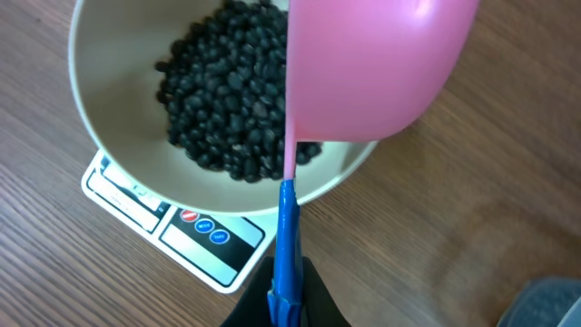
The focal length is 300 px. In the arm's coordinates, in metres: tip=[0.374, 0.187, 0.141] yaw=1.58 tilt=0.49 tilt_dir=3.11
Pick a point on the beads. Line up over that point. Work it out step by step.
Beads: pixel (227, 100)
Spot straight below the gripper: (284, 215)
Gap right in the image: about -0.038 m
Gap up in the image: about 0.079 m
Image right, in the arm's axes = (cos(yaw), sin(yaw)) = (cos(1.58), sin(1.58)) = (-0.009, 1.000)
Image up, in the arm's axes = (-sin(yaw), cos(yaw)) = (-1.000, -0.009)
Move = gap right * image right + gap up * image up = -0.038 * (-0.009, 1.000) + 0.079 * (-1.000, -0.009) = (-0.079, -0.039) m
New position = tip + move = (0.374, 0.187) + (-0.079, -0.039) = (0.295, 0.148) m
Length of the move = sqrt((-0.079)^2 + (-0.039)^2) = 0.088 m
Lined up to begin with (within 0.02 m)? 0.088 >= 0.02, so no
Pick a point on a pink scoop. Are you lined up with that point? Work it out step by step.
Pink scoop: pixel (364, 67)
Spot straight below the gripper: (284, 215)
Gap right in the image: about 0.019 m
Gap up in the image: about 0.059 m
Image right, in the arm's axes = (cos(yaw), sin(yaw)) = (cos(1.58), sin(1.58)) = (-0.009, 1.000)
Image up, in the arm's axes = (-sin(yaw), cos(yaw)) = (-1.000, -0.009)
Move = gap right * image right + gap up * image up = 0.019 * (-0.009, 1.000) + 0.059 * (-1.000, -0.009) = (-0.059, 0.018) m
New position = tip + move = (0.374, 0.187) + (-0.059, 0.018) = (0.315, 0.205) m
Length of the move = sqrt((-0.059)^2 + 0.018^2) = 0.062 m
Lined up (within 0.02 m)? 0.062 >= 0.02, so no
